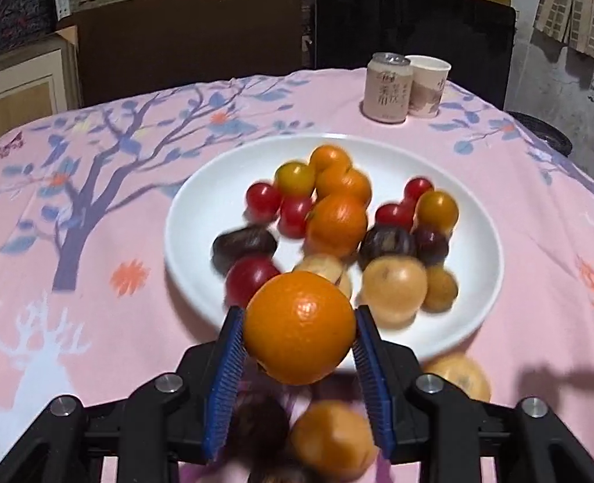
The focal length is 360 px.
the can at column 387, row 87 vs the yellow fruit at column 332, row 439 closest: the yellow fruit
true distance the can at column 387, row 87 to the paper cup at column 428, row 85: 7.3 cm
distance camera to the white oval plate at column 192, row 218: 26.7 cm
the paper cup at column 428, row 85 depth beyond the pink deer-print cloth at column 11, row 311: 24.1 cm
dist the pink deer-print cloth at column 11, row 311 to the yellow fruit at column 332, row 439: 25.1 cm
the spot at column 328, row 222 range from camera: 24.5 cm
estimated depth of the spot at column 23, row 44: 87.3 cm
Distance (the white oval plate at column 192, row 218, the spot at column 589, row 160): 166.0 cm
